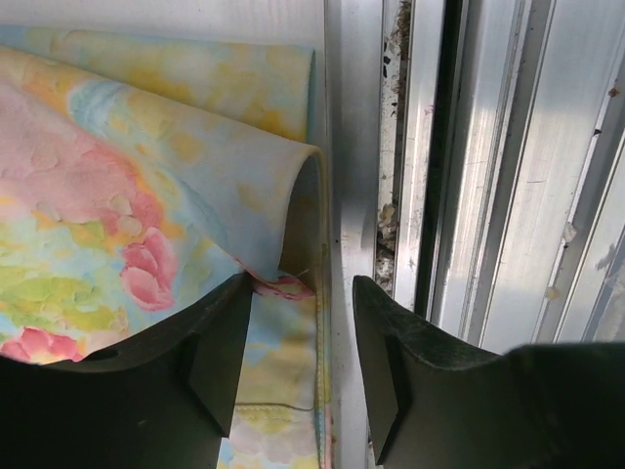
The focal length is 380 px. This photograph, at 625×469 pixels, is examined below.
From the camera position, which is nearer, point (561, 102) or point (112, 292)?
point (561, 102)

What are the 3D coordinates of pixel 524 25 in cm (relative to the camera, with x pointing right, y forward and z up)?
(5.9, 10.6, 6.0)

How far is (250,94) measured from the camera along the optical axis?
4.89 inches

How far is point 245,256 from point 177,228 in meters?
0.03

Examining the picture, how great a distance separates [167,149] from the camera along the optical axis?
0.403 ft

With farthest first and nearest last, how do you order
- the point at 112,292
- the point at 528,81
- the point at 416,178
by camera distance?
the point at 112,292 → the point at 416,178 → the point at 528,81

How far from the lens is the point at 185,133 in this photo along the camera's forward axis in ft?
0.40

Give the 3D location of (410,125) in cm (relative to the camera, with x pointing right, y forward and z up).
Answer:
(3.2, 12.8, 3.8)

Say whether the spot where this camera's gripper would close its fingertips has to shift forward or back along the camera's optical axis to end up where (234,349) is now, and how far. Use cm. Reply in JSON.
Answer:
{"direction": "back", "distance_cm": 2.6}

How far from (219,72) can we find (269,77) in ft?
0.05

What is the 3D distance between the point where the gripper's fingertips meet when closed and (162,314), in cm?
6.0

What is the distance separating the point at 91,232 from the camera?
14.7 centimetres

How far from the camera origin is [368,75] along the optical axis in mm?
120

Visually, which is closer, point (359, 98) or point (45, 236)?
point (359, 98)

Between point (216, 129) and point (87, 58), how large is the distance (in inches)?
2.04

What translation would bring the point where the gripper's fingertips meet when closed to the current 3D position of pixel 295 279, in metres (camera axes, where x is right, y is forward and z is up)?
(-0.002, -0.004, 0.001)

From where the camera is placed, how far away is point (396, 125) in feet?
0.42

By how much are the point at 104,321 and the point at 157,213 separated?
0.06 meters

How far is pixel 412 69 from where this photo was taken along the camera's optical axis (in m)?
0.12

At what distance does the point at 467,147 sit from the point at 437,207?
0.03 m

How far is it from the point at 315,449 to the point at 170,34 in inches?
7.01

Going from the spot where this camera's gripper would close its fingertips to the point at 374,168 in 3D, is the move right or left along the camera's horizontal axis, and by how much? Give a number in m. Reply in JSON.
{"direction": "right", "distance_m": 0.027}

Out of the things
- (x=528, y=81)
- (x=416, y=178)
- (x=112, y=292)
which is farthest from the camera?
(x=112, y=292)

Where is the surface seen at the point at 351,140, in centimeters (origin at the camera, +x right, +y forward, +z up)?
(1.2, 13.1, 3.4)

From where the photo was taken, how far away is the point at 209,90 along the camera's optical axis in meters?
0.12

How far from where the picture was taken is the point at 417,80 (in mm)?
121

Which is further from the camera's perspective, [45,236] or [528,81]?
[45,236]
